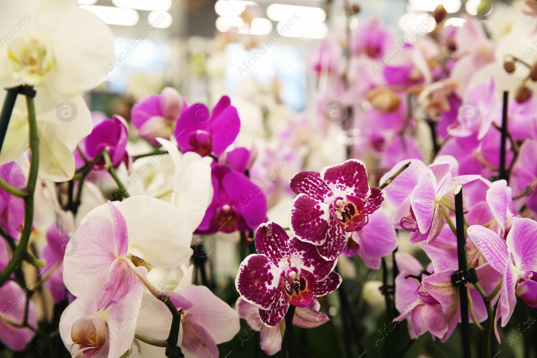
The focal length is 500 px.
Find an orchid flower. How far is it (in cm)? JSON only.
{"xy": [125, 247], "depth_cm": 34.5}
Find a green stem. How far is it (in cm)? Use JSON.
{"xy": [114, 174], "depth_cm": 40.4}
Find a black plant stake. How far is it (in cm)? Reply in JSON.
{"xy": [503, 141], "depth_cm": 45.5}
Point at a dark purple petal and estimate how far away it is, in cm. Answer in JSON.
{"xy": [257, 280], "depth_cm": 33.3}
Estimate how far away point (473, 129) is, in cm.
50.2
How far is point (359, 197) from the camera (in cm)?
34.5
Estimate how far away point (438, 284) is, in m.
0.357
